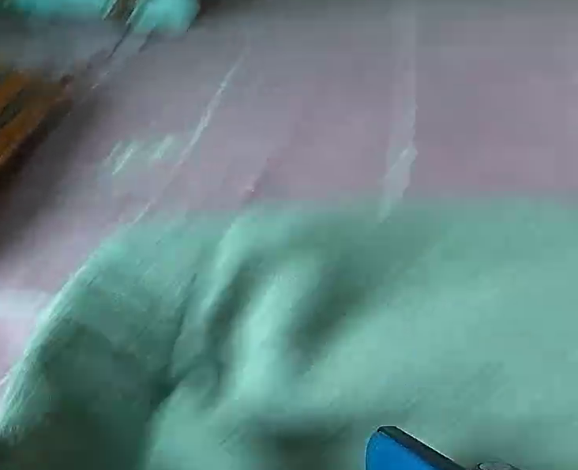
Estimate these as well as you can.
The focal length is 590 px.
The nearer to the camera, of the surface at x=494, y=203 and the surface at x=432, y=386, is the surface at x=432, y=386.
As far as I can tell, the surface at x=420, y=405 is 17 centimetres from the camera.
The surface at x=22, y=257 appears at a camera distance of 31 centimetres.
Between the surface at x=508, y=392 and the surface at x=152, y=75, the one that comes first in depth is the surface at x=508, y=392.
A string stretched from the surface at x=152, y=75 to the surface at x=508, y=392 would measure 46 centimetres.
The distance from the camera to the surface at x=525, y=176 is 29 centimetres.
